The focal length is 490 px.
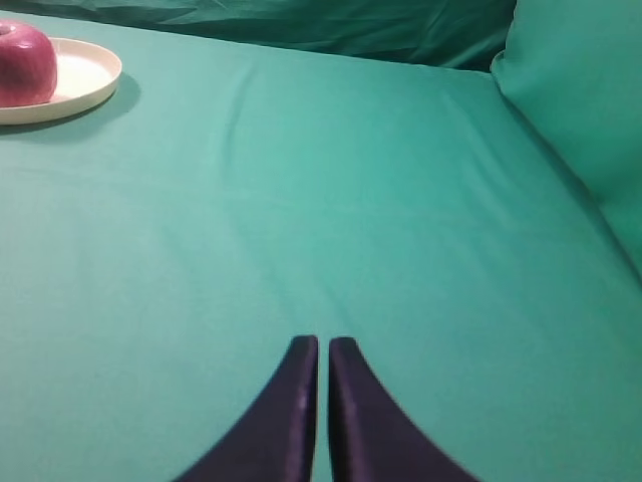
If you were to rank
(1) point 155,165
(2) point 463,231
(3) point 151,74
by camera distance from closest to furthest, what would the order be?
(2) point 463,231 < (1) point 155,165 < (3) point 151,74

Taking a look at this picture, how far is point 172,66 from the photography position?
59.0 cm

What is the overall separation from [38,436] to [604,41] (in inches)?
19.50

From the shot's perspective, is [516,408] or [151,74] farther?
[151,74]

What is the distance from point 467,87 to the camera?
622 millimetres

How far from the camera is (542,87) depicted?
1.703 ft

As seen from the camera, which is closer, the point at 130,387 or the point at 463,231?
the point at 130,387

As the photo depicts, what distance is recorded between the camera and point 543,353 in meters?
0.303

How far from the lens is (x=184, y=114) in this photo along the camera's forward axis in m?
0.499

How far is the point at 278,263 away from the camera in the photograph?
342 millimetres

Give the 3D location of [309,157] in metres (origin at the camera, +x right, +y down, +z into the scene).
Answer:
(-0.009, -0.070, 0.457)

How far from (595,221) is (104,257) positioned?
1.263 ft

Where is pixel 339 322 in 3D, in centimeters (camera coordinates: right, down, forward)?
(1.2, 5.6, 30.7)

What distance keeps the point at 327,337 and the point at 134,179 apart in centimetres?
21.6

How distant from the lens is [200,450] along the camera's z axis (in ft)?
0.782

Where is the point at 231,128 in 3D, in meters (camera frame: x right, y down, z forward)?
(-0.087, -0.103, 0.487)

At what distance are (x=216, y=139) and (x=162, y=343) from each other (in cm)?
23.9

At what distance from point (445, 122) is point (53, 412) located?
17.77 inches

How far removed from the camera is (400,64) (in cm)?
66.7

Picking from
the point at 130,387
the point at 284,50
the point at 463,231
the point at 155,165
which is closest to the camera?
the point at 130,387

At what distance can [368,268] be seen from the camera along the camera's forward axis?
348mm

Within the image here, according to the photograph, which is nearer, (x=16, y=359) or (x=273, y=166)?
(x=16, y=359)

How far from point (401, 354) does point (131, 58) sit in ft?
1.621
